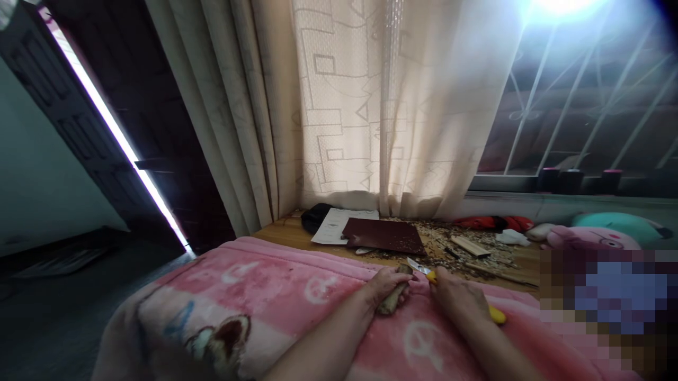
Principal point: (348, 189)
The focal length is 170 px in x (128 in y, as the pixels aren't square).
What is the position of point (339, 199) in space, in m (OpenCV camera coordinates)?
(-0.043, 0.065, 0.792)

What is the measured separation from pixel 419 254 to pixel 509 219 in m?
0.385

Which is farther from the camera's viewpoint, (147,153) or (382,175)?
(147,153)

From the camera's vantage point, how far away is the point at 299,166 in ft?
2.508

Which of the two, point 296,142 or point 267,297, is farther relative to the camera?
point 296,142

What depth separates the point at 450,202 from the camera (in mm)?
612

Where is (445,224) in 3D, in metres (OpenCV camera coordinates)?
(0.379, 0.182, 0.644)

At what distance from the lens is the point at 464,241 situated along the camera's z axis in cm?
51.9

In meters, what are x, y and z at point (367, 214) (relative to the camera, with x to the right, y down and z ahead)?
(0.088, 0.151, 0.750)

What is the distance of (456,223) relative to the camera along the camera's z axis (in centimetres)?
64.6

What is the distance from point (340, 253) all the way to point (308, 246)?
0.111 metres

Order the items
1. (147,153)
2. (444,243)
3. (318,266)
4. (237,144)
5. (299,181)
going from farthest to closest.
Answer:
(147,153), (299,181), (237,144), (444,243), (318,266)

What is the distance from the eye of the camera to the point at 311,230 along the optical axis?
0.623 m

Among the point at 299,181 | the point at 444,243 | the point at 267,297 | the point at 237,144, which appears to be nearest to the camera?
the point at 267,297

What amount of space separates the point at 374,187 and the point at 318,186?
24.5 cm

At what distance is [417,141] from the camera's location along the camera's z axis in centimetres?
59.9

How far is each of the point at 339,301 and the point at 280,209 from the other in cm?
54.6

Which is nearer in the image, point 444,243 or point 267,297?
point 267,297

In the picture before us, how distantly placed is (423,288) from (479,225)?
0.421 meters

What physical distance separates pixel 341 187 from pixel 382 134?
0.345m

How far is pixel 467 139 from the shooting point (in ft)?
1.520

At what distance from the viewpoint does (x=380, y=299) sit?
30.3cm

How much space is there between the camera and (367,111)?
0.595 meters
